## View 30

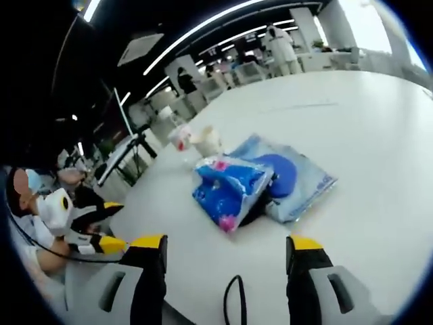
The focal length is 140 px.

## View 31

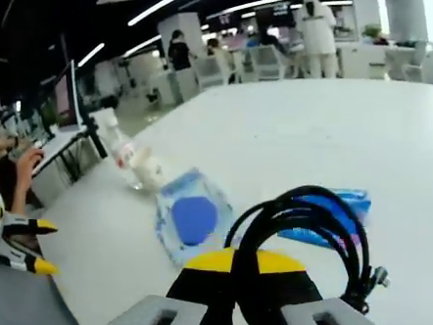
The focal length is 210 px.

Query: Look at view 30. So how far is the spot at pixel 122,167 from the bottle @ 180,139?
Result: roughly 152.8cm
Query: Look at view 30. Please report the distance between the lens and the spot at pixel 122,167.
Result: roughly 138.8cm
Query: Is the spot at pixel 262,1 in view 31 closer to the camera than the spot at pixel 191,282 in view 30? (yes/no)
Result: no
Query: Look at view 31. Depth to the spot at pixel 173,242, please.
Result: roughly 30.5cm
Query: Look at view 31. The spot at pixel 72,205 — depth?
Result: roughly 49.1cm
